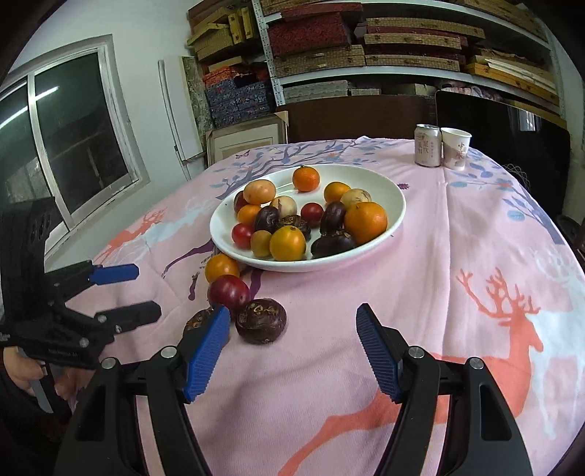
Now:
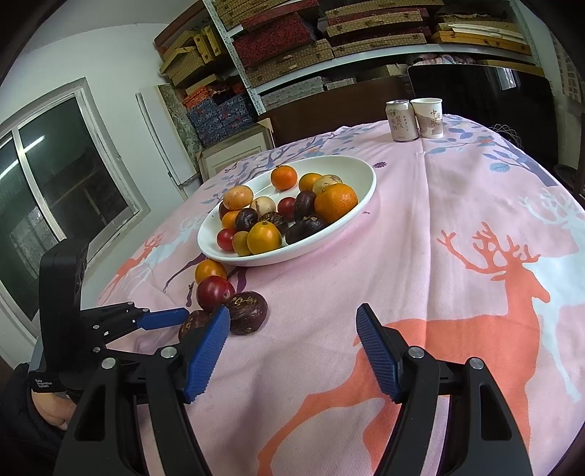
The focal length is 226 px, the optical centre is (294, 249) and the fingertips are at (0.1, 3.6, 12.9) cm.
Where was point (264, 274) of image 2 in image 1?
[282, 281]
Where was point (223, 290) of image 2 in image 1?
[240, 292]
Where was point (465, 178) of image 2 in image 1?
[485, 220]
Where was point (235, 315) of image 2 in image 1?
[254, 324]
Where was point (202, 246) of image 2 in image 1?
[214, 236]
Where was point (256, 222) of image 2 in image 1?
[279, 223]
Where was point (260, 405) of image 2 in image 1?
[278, 422]
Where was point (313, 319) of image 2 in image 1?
[336, 339]
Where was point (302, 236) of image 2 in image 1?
[333, 251]
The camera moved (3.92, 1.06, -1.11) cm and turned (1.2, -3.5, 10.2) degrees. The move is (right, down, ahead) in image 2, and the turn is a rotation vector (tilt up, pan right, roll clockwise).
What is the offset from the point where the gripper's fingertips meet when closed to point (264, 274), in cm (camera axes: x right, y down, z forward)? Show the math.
Match in image 1: (282, 281)
Lens distortion: small
With the camera's turn undone = (282, 281) rotated by (-1.2, 3.5, -10.2) degrees = (302, 286)
Disparity in x = 302 - 264 = 38 px
Pixels from centre = 302 - 294 = 8 px
Depth = (focal length * move right - pixels from centre * move ahead) / disparity = (226 * 3.92 - 8 * (-1.11)) / 38 = (885.92 - (-8.88)) / 38 = 894.8 / 38 = 23.5 cm
Right of the camera = (x - centre x) * depth / focal length = (264 - 294) * 23.5 / 226 = -3.1 cm
Down from the camera = (y - centre y) * depth / focal length = (274 - 249) * 23.5 / 226 = 2.6 cm
Offset = (right, down, depth) - fingertips = (-3.1, 2.6, 23.5) - (0.1, 3.6, 12.9) = (-3.2, -1.0, 10.6) cm
Between the fingers? no
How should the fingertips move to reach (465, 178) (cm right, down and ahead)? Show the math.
Match in image 1: (485, 220)
Lens distortion: too large to triangulate
Depth by eye ~ 21.6 cm
Right of the camera ~ 22.0 cm
Down from the camera ~ -9.1 cm
Offset = (right, down, depth) - fingertips = (22.0, -9.1, 21.6) - (0.1, 3.6, 12.9) = (21.9, -12.7, 8.7) cm
Between the fingers? no
